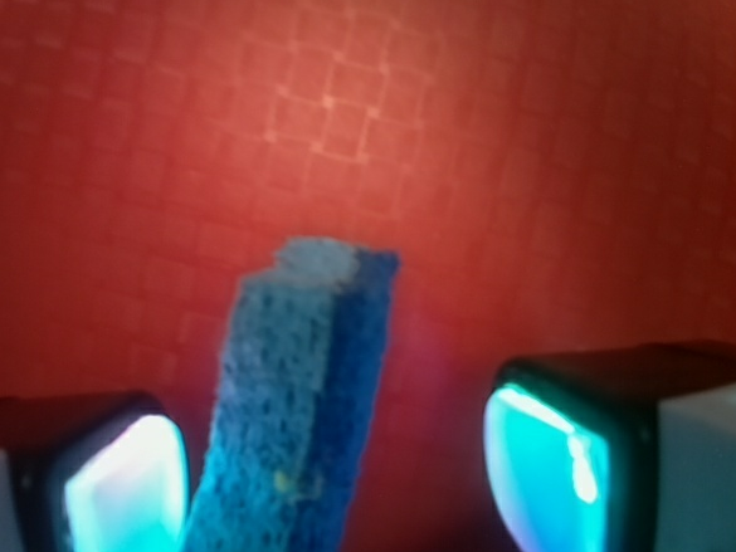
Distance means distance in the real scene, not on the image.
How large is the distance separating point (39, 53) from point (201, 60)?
3.3 cm

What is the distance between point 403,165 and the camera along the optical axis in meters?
0.078

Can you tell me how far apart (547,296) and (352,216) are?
4.0 cm

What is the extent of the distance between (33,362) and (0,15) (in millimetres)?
70

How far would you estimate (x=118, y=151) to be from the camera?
0.239 ft

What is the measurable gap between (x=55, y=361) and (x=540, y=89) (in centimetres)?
10.7

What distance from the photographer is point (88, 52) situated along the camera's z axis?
0.235 ft

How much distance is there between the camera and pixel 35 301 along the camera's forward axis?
7.2 centimetres

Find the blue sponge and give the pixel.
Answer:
[293,405]

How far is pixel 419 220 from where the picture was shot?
79 millimetres

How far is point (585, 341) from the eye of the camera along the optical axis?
82 millimetres

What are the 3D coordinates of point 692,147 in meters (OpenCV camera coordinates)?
(0.067, -0.026, 0.083)

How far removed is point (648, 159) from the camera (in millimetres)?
82

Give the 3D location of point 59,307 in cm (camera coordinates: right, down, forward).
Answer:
(-5.8, 0.6, 7.3)

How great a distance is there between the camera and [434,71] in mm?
78
